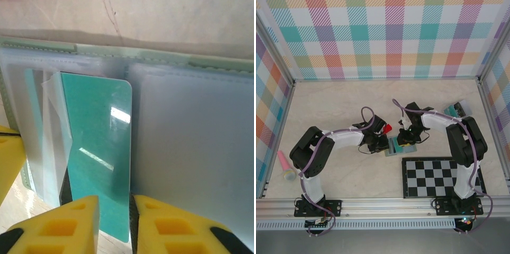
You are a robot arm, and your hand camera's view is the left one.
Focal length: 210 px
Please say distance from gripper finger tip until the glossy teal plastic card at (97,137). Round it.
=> About 0.03 m from the glossy teal plastic card at (97,137).
